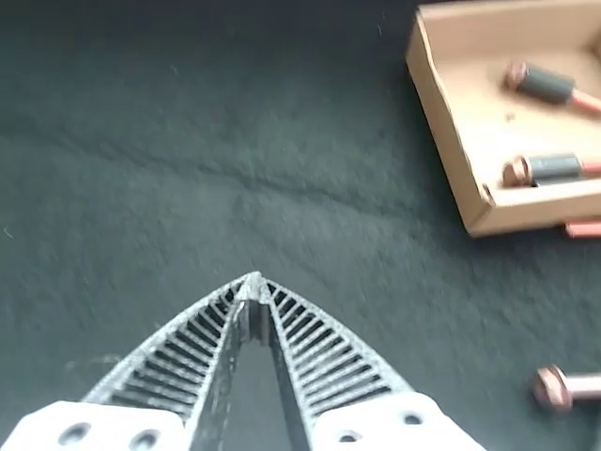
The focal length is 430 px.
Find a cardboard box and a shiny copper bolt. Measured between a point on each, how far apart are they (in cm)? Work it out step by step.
Cardboard box: pixel (464, 44), depth ≈ 30.3 cm
Shiny copper bolt: pixel (556, 390), depth ≈ 20.6 cm
Gap across the image ≈ 20.6 cm
Depth gap = 30.3 - 20.6 = 9.7 cm
Distance = √(gap across the image² + depth gap²) = √(20.6² + 9.7²) = 22.8 cm
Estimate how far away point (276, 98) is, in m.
0.28
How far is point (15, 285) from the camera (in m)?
0.23
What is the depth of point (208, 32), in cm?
31.0
